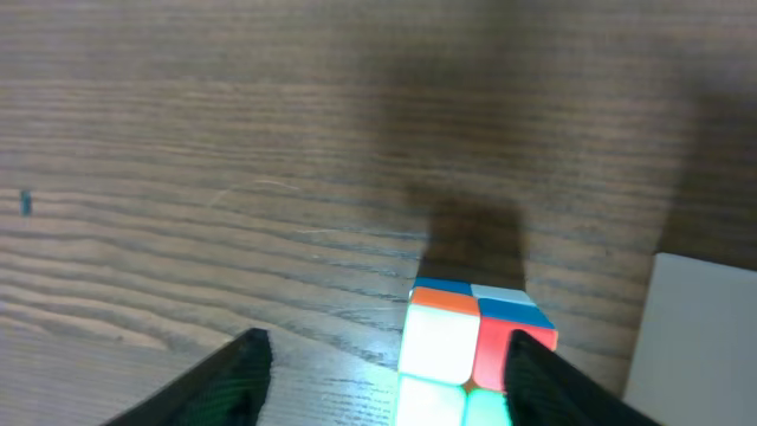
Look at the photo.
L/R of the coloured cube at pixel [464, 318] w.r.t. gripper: Right.
